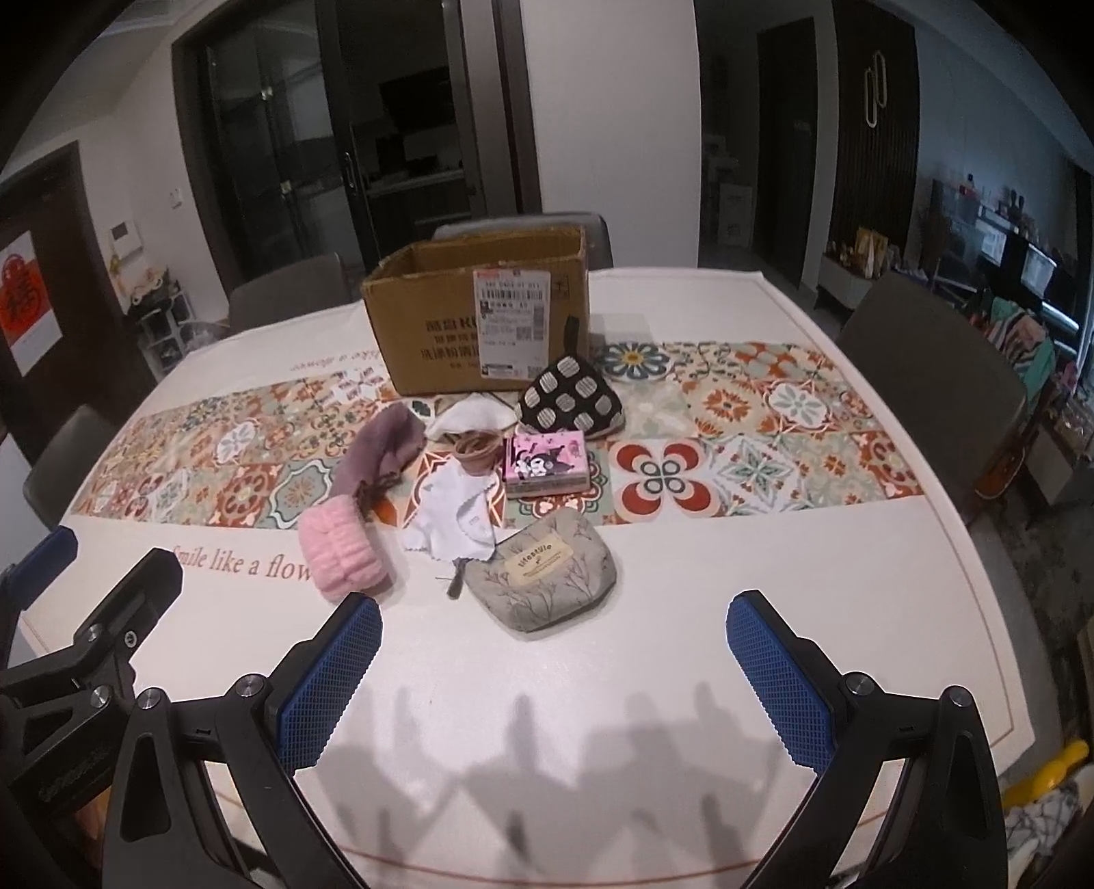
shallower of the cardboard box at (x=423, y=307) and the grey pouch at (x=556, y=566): grey pouch
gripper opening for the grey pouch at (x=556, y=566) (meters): 0.091
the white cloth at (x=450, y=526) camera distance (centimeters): 33.8
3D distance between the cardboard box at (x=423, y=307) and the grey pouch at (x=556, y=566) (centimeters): 28.5
